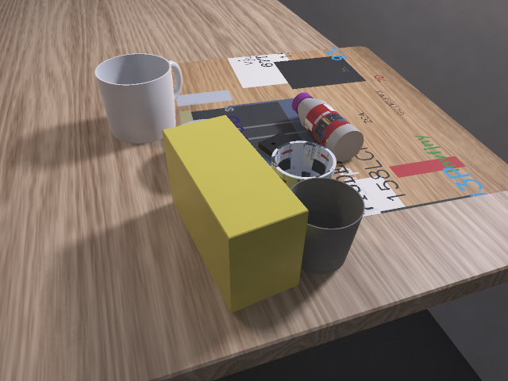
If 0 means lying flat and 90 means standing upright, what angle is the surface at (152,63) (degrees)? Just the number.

89

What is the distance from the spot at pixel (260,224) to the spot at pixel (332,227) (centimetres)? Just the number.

13

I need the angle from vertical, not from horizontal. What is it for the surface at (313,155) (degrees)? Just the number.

4

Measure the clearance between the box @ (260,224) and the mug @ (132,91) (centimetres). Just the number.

12

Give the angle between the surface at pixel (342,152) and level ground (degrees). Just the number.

90

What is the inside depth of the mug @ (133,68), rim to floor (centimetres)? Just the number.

8

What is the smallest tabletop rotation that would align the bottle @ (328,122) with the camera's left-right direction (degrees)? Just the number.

66

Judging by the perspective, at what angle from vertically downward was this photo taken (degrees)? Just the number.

49

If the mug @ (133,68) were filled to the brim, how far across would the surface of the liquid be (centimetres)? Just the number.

9

